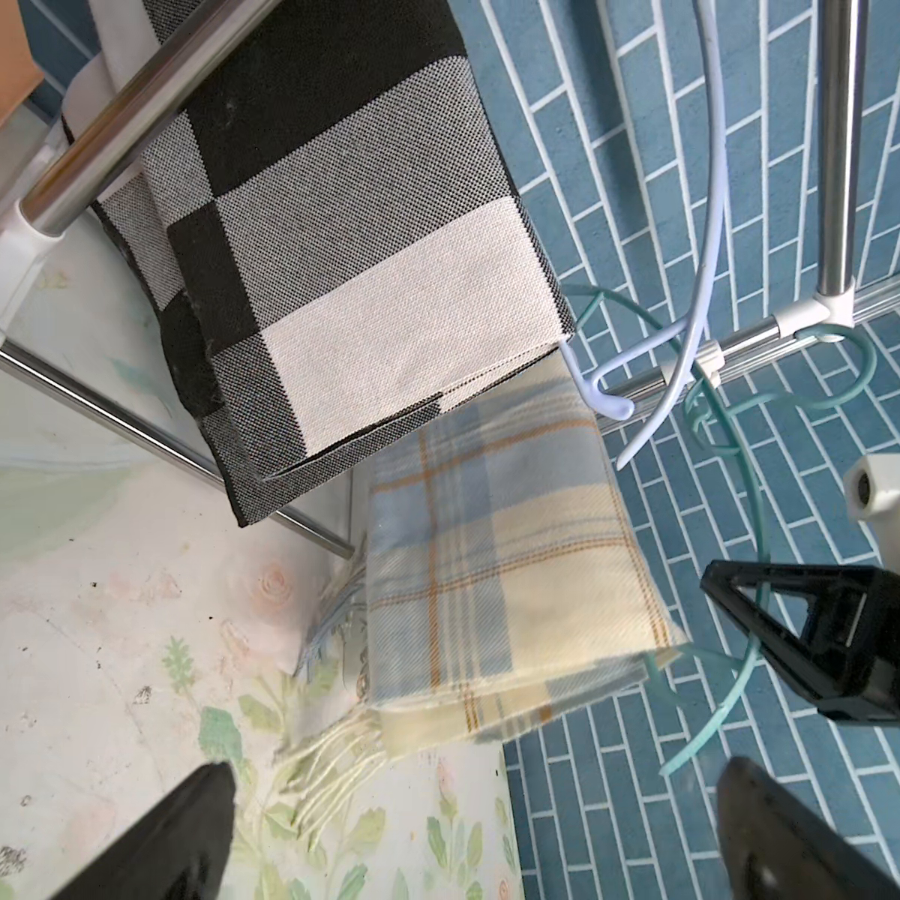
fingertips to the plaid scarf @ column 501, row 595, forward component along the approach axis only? 0.213 m
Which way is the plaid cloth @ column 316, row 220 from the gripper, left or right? Left
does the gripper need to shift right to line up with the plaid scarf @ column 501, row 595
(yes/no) Yes
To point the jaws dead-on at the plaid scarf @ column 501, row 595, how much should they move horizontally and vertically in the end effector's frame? 0.020 m right, 0.132 m down
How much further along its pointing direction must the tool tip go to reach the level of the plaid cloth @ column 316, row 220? 0.229 m
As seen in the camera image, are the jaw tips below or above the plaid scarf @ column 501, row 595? Below
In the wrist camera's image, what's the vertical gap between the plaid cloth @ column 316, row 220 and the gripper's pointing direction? 0.084 m up
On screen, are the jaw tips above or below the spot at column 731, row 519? Below
